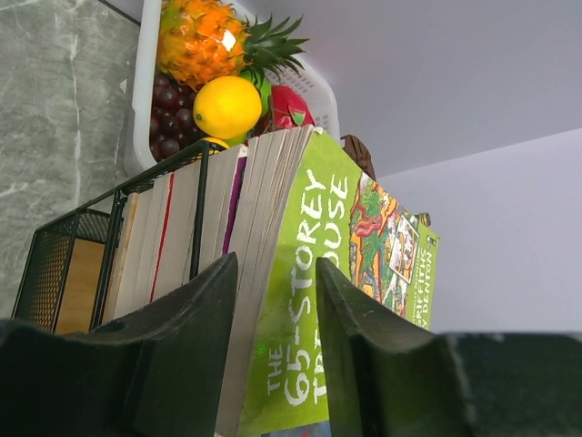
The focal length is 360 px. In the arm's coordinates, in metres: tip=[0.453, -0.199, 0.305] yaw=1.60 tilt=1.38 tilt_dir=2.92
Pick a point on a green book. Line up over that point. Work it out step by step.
Green book: at (316, 207)
Going straight down, the gripper lands at: (275, 263)
Error right in the picture ≈ 0.013 m
Error up in the picture ≈ 0.028 m
Picture right, in the arm's axes = (cos(yaw), sin(yaw)) = (cos(1.60), sin(1.60)) = (-0.029, 1.000)
Picture up, in the arm's axes = (-sin(yaw), cos(yaw)) = (-1.000, -0.029)
Move = error right × picture right + error up × picture up = 0.013 × (-0.029, 1.000) + 0.028 × (-1.000, -0.029) = (-0.028, 0.012) m
New position = tip + move = (0.453, -0.199) + (-0.028, 0.012) = (0.425, -0.187) m
Length of the move = √((-0.028)² + 0.012²) = 0.030 m
Lined up to begin with (within 0.02 m)? 0.030 ≥ 0.02, so no
